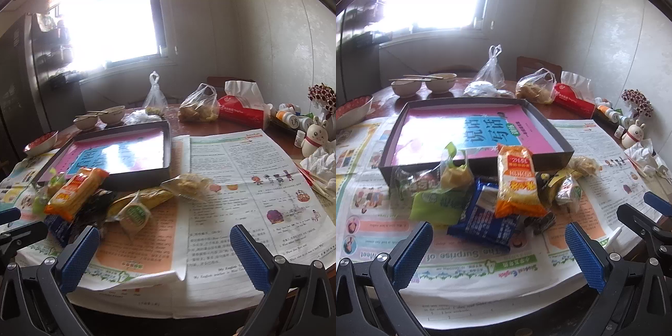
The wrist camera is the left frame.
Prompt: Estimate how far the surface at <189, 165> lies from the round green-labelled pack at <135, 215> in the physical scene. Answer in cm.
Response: About 15.6 cm

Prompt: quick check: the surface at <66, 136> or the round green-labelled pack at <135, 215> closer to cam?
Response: The round green-labelled pack at <135, 215>

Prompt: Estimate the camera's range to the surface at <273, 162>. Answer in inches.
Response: About 11.0 in

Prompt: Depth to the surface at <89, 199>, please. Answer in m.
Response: About 0.195 m

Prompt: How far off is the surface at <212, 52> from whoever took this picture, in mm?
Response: About 1091 mm

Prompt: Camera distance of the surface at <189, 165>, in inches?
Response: About 11.8 in

